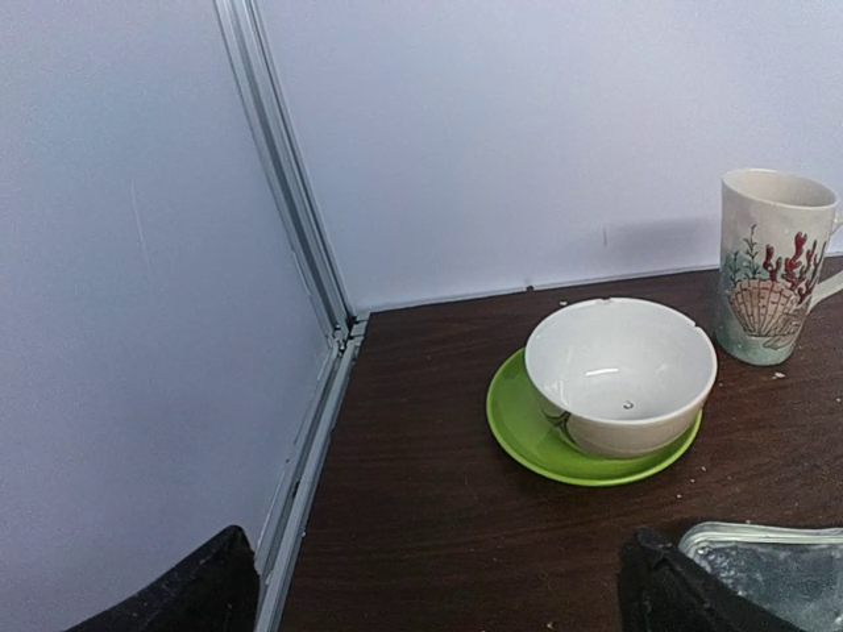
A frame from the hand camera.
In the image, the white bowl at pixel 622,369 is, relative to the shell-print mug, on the left.
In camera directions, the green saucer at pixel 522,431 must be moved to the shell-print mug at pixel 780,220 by 0.168 metres right, 0.139 metres up and 0.063 metres back.
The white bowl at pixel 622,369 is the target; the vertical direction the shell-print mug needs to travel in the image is down.
